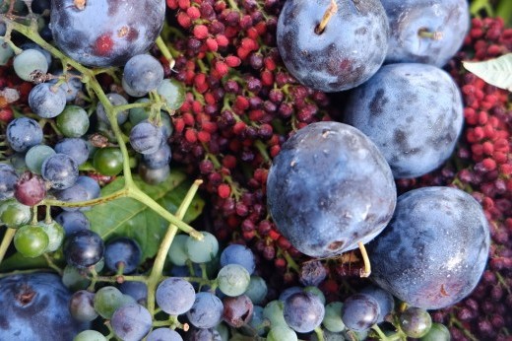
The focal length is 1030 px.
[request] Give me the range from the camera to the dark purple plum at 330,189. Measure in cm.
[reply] 29.8 centimeters
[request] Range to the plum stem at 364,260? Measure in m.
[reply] 0.309 meters
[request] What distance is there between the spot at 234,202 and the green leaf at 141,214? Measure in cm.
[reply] 3.6 centimeters
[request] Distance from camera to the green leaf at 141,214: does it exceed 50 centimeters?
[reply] No
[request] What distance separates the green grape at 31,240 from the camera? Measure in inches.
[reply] 12.0 inches
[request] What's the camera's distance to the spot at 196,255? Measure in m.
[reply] 0.330 meters
